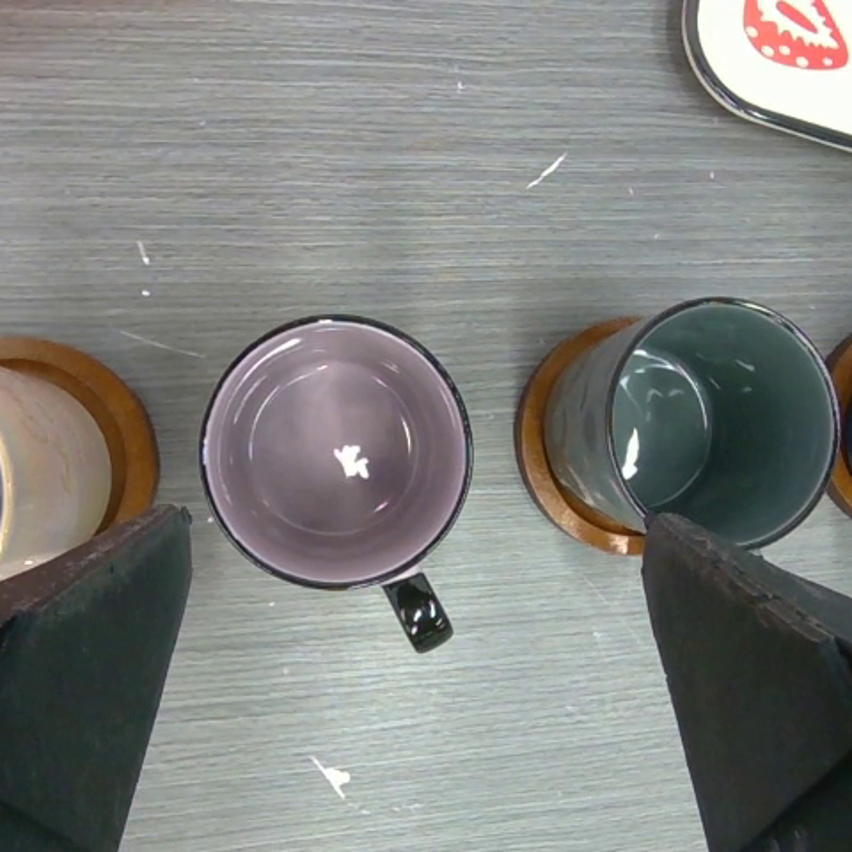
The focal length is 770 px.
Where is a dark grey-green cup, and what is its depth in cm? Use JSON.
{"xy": [691, 418], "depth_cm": 35.9}
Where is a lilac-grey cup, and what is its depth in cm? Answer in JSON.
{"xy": [336, 425], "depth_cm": 34.0}
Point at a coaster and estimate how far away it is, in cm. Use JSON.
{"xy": [121, 412], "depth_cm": 31.5}
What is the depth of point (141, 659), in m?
0.12
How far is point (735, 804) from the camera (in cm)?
10.5
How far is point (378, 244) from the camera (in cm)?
34.6
